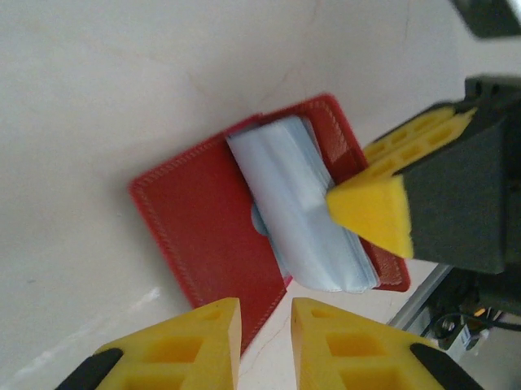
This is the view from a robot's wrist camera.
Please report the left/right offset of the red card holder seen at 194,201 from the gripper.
Left: 35 mm
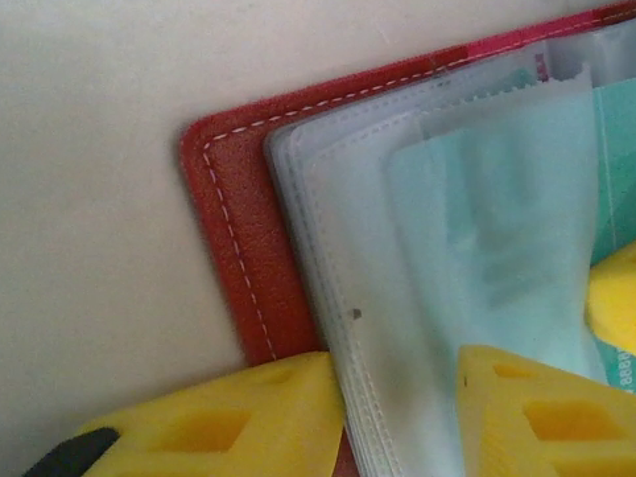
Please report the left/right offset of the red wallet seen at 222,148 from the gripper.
Left: 24 mm
